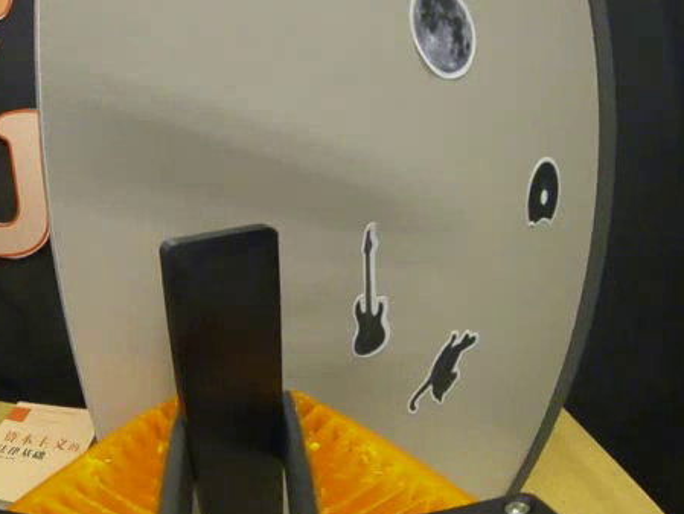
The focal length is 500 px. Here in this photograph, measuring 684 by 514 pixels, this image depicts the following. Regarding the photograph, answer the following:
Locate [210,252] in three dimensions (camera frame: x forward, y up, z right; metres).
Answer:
(0.138, 0.001, -0.037)

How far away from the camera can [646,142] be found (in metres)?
0.896

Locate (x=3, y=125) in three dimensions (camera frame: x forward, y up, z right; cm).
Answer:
(64.4, 23.2, -54.0)

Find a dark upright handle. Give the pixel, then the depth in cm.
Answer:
[224, 353], 14.6 cm

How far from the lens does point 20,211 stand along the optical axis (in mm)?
694

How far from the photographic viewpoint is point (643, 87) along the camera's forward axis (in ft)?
2.825

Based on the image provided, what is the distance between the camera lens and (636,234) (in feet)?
3.154

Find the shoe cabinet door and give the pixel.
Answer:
(224, 78)

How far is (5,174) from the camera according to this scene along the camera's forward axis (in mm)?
672

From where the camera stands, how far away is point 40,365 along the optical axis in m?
0.793

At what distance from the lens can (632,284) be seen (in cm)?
99.0

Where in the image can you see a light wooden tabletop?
(619, 507)

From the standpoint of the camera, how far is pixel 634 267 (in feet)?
3.219
